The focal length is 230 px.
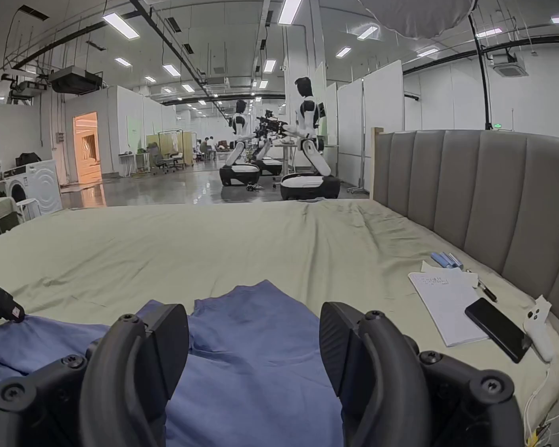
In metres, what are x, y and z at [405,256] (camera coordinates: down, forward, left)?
(0.090, 0.540, -0.335)

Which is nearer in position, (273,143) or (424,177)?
(424,177)

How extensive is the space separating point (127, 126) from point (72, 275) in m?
8.03

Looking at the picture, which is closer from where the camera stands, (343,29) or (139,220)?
(139,220)

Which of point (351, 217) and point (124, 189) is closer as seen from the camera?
point (351, 217)

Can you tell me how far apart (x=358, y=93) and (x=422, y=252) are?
3.38m

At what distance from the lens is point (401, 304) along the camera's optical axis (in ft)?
1.22

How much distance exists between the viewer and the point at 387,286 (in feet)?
1.41

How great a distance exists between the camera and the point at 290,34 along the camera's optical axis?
192.22 inches

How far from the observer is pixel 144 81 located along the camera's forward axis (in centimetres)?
642.7

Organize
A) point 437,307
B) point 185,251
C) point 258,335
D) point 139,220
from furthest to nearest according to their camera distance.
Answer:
point 139,220 > point 185,251 > point 437,307 > point 258,335

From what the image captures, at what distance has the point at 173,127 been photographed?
7110 millimetres

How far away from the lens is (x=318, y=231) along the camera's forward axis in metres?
0.73

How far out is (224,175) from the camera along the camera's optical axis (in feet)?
12.77

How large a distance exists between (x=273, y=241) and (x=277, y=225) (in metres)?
0.15

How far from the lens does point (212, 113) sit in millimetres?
7342

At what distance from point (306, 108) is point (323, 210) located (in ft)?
5.86

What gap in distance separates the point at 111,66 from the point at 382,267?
34.095ft

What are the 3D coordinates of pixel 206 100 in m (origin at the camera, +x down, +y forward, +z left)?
(-4.519, 7.127, 2.596)

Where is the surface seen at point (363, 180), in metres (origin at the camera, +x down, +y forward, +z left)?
(-0.659, 3.405, -1.338)

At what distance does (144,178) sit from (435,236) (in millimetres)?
6988

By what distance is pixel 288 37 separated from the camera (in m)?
4.93

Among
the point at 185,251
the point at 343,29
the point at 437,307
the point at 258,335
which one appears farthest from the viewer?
the point at 343,29
